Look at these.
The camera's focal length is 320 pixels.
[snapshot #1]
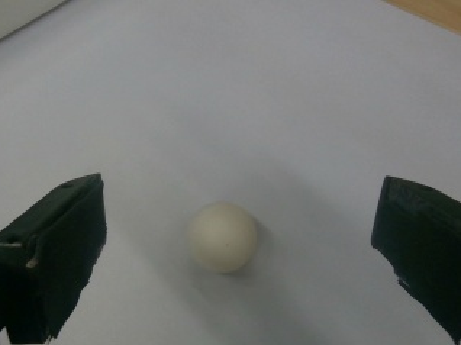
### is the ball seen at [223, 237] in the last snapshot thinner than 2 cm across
no

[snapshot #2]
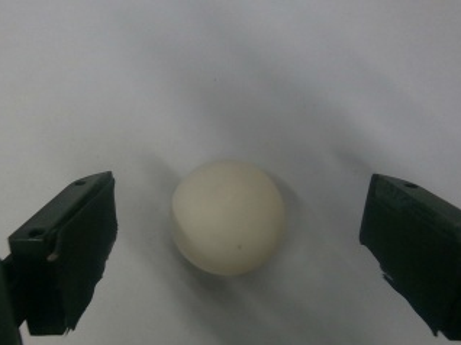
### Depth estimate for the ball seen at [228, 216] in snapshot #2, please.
about 9.5 cm

